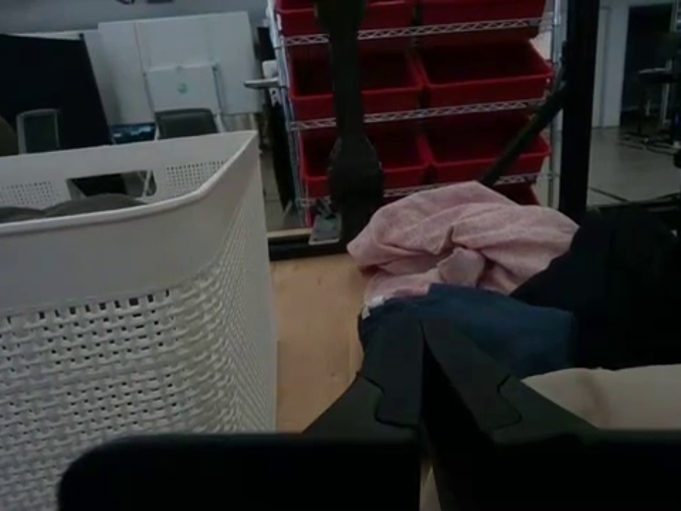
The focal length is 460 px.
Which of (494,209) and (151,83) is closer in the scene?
(494,209)

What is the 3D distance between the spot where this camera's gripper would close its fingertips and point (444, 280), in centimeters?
40.8

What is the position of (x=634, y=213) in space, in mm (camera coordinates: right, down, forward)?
(265, -38, 388)

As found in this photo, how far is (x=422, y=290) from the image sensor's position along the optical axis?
50.6 cm

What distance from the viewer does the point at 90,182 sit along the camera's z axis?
47.8cm

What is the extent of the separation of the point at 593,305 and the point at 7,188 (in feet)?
1.762

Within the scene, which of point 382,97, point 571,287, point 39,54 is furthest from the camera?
point 39,54

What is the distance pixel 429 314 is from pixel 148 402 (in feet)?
0.770

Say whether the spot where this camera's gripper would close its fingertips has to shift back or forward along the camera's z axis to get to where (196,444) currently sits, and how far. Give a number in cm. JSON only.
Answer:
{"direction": "back", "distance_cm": 7.2}

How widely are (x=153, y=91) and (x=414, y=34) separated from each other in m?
2.746

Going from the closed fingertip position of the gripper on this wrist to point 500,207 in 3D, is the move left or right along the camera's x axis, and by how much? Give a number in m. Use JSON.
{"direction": "right", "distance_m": 0.164}

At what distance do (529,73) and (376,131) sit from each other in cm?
77.4

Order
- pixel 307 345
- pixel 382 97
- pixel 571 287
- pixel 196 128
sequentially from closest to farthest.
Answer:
pixel 571 287 → pixel 307 345 → pixel 382 97 → pixel 196 128

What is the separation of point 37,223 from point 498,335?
26.8 centimetres

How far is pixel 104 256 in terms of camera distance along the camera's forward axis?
145 millimetres

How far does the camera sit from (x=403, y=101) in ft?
6.272

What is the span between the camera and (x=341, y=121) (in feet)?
2.282

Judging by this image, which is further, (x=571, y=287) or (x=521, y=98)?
(x=521, y=98)

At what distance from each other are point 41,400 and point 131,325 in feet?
0.126

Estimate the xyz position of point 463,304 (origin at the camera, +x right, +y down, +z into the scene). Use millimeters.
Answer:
(99, 39, 362)

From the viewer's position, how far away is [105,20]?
12.404 ft

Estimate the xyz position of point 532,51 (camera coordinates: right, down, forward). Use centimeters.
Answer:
(89.2, -94.6, 205.1)

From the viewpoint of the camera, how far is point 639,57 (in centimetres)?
462.3

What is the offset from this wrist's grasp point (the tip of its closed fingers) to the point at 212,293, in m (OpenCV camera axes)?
(-0.063, -0.008, 0.050)

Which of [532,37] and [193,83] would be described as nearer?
[532,37]

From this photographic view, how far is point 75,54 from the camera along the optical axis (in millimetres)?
3004

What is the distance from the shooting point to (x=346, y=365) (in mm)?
438
